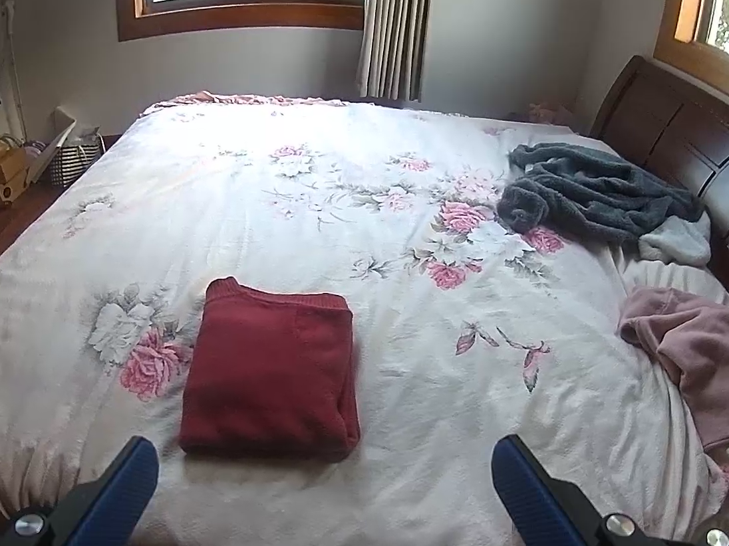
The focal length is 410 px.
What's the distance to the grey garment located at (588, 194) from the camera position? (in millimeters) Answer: I'd say 894 mm.
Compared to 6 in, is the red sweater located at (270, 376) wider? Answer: yep
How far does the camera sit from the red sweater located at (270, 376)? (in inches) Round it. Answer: About 23 in from the camera.
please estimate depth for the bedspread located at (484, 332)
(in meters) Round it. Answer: The camera is 0.67 m from the bedspread located at (484, 332).
